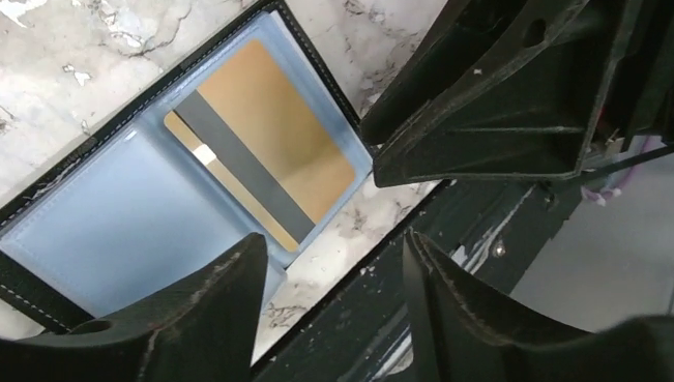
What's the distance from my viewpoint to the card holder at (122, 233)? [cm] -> 16.6 centimetres.
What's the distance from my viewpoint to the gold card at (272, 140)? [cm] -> 20.4 centimetres.
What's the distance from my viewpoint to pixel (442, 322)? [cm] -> 8.7 centimetres.
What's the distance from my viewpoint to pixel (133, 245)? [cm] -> 16.9 centimetres.
